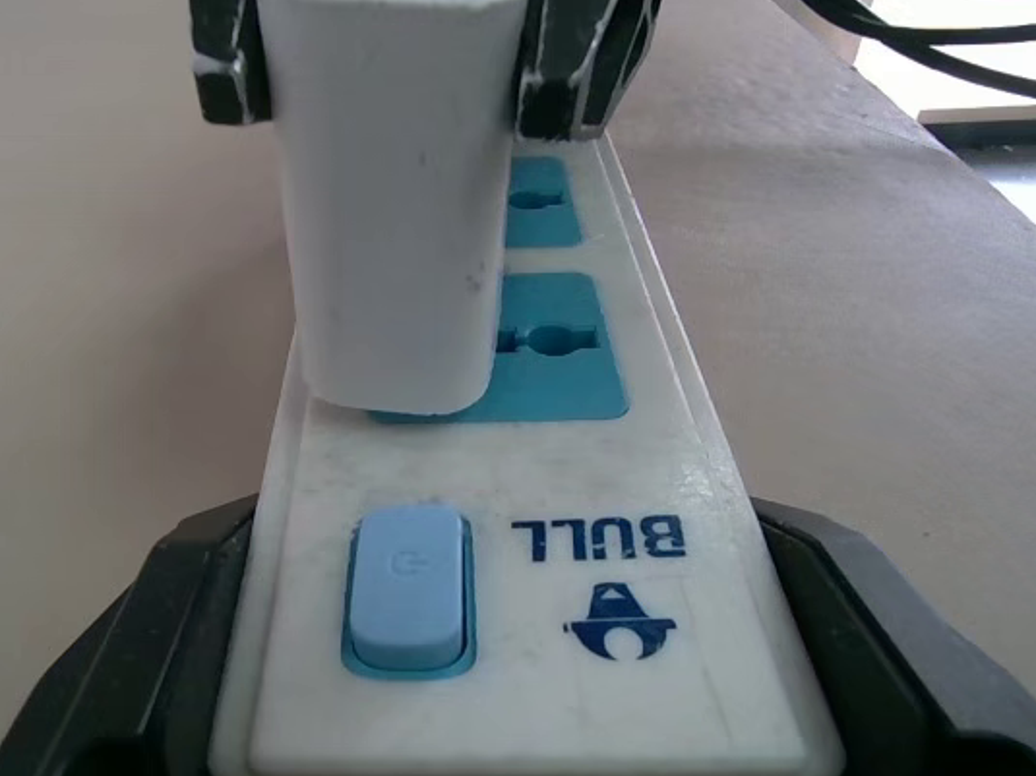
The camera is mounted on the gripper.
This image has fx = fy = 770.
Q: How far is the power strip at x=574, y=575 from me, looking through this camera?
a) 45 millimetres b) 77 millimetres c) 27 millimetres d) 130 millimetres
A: b
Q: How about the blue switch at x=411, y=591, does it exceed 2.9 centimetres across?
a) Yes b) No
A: b
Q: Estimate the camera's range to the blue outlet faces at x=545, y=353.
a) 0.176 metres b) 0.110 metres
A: b
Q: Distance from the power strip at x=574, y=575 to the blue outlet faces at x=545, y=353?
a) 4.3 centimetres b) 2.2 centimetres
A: a
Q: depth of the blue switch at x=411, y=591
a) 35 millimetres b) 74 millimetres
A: b
